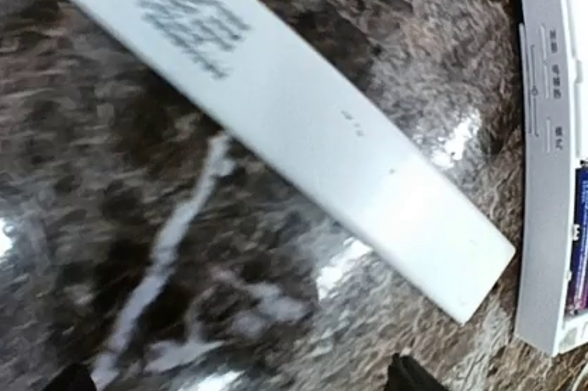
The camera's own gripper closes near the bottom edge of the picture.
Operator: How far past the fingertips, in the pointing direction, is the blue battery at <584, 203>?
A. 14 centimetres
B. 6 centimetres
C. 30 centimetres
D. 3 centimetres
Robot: D
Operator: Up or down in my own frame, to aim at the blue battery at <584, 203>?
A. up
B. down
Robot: A
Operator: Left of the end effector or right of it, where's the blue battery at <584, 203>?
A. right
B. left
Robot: A
